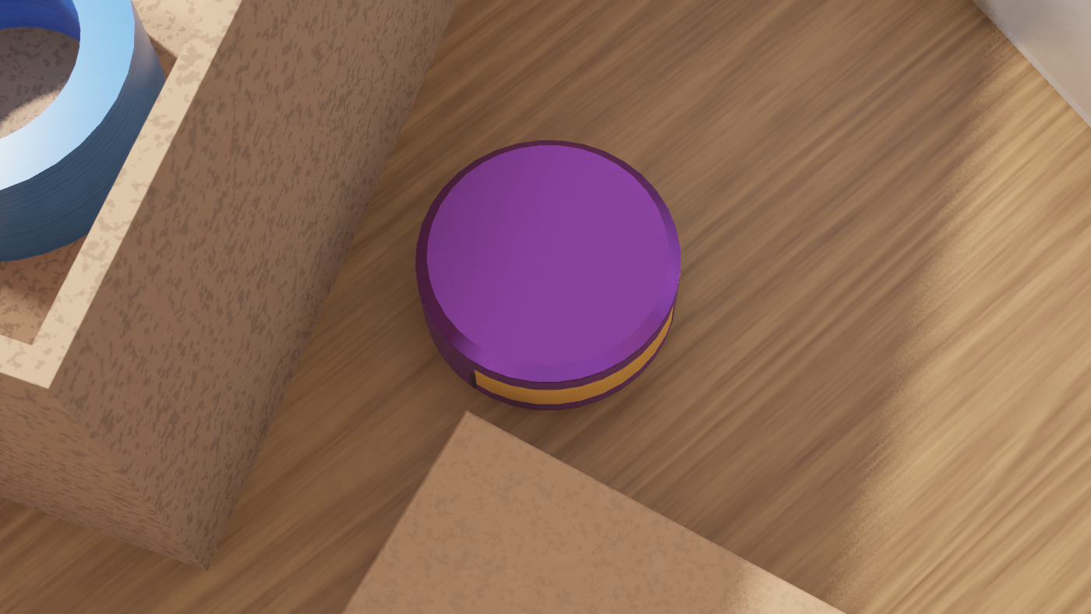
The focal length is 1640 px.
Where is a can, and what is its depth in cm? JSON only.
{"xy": [548, 274], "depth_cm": 51.7}
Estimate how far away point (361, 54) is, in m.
0.506
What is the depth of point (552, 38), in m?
0.591
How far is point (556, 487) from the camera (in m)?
0.499
